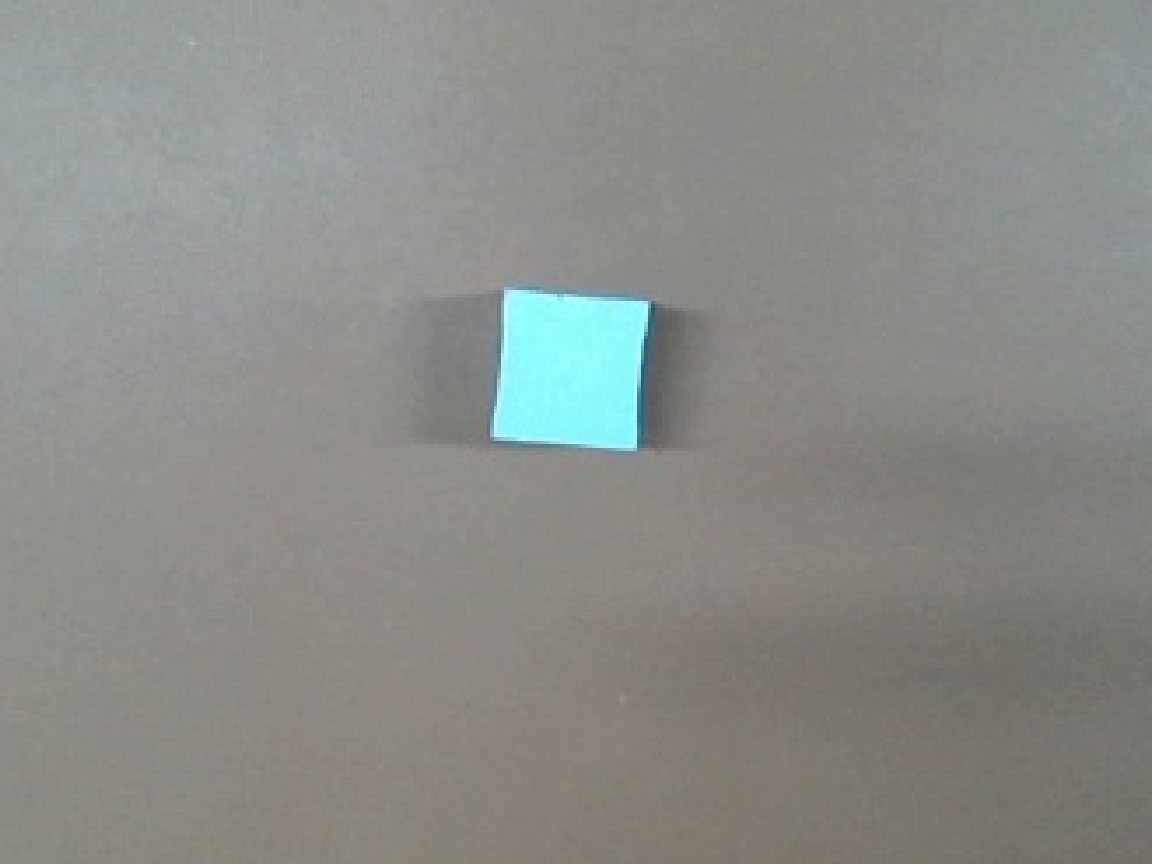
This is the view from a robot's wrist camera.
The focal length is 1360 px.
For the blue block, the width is 2.2 inches.
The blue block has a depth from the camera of 21.7 inches.
